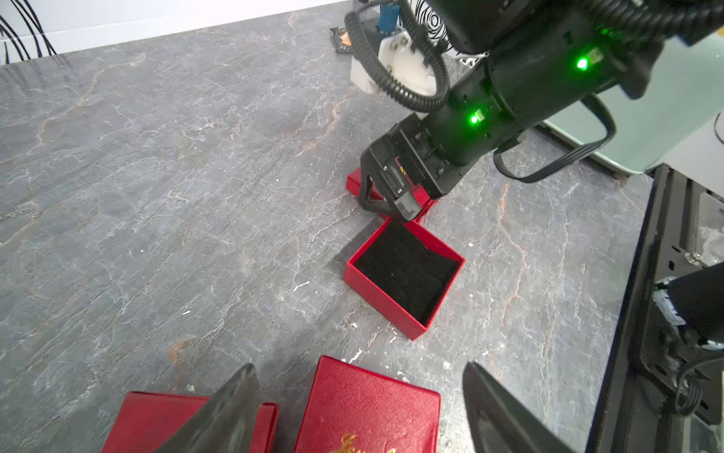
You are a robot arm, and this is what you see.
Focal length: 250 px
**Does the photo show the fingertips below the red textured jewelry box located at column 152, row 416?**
No.

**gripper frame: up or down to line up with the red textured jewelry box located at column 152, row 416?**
Down.

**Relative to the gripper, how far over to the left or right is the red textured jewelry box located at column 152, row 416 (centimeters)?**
Left 11.7 cm.

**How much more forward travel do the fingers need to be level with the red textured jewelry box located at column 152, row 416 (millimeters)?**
20 mm.

